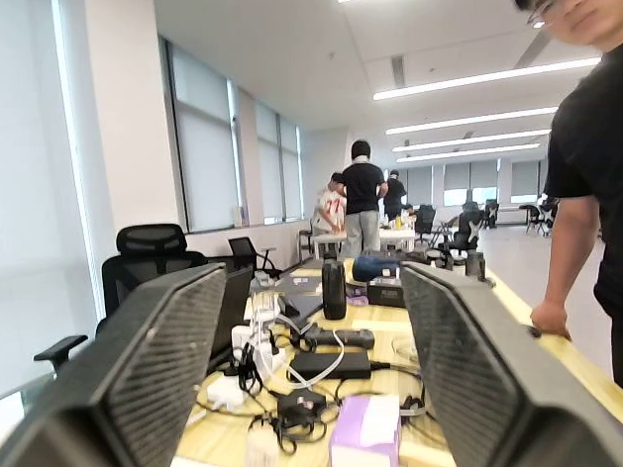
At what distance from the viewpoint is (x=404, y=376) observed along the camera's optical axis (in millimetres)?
680

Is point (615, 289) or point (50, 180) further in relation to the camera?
point (50, 180)

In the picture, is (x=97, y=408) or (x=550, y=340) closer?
(x=97, y=408)

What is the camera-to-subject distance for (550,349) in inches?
29.76

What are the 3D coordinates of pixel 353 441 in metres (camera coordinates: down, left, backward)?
(0.310, -0.062, -0.430)

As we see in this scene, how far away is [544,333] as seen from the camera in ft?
2.76

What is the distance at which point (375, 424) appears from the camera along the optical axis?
0.45 m

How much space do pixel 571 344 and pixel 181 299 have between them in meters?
1.05

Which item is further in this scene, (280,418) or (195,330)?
(280,418)

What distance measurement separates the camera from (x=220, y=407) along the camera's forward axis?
0.61 metres

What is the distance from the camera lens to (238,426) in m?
0.55

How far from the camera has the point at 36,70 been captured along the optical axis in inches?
60.18

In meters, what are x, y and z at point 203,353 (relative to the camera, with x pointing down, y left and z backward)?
(0.033, 0.030, -0.081)

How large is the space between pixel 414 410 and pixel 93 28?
206.7 cm

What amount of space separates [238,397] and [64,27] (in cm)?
197.3

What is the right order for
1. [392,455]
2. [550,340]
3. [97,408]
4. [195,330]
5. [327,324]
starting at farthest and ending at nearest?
[327,324]
[550,340]
[392,455]
[195,330]
[97,408]

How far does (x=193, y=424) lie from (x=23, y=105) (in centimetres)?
178.4

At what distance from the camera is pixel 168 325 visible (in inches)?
2.65

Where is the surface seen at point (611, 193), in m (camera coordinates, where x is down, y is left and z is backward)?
(-0.077, -0.579, -0.576)

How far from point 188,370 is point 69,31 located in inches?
83.90

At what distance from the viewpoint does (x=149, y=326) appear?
0.206 feet

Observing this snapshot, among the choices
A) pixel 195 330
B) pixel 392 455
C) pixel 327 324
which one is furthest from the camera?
pixel 327 324

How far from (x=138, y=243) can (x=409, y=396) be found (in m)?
1.44
